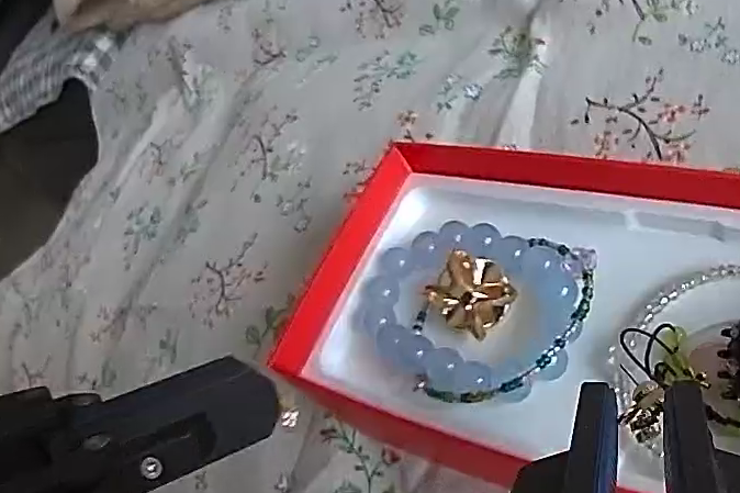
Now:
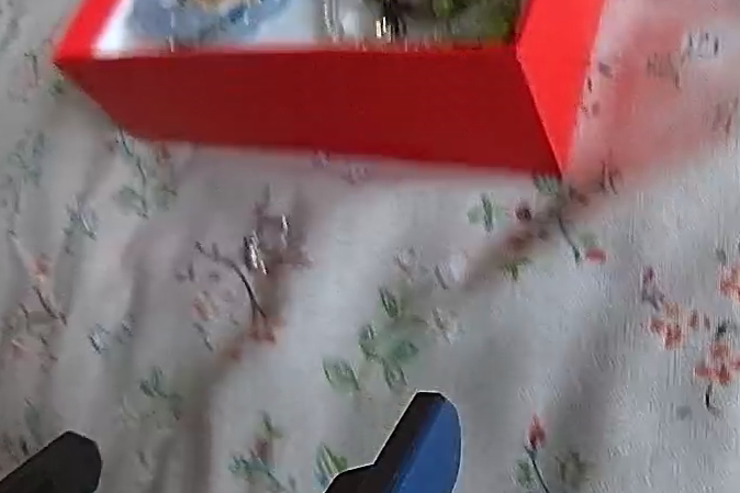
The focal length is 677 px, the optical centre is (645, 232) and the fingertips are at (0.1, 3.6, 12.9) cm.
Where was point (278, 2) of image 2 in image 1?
[553, 366]
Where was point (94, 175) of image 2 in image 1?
[308, 460]
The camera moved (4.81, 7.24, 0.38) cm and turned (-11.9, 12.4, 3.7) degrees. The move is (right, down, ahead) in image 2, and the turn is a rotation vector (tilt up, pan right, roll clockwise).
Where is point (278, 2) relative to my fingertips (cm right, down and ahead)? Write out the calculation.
In image 1: (553, 366)
Lens distortion: too large to triangulate
Estimated depth ≈ 17.5 cm
Right of the camera ≈ -11.1 cm
Down from the camera ≈ -7.0 cm
From the fingertips = (right, down, depth) - fingertips = (-11.1, -7.0, 17.5) - (0.1, 3.6, 12.9) = (-11.2, -10.6, 4.6) cm
Between the fingers? no
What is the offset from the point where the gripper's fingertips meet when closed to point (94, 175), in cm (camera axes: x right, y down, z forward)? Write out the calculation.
In image 1: (308, 460)
Lens distortion: too large to triangulate
Estimated depth ≈ 19.9 cm
Right of the camera ≈ -21.5 cm
Down from the camera ≈ -2.2 cm
From the fingertips = (right, down, depth) - fingertips = (-21.5, -2.2, 19.9) - (0.1, 3.6, 12.9) = (-21.6, -5.8, 7.0) cm
Between the fingers? no
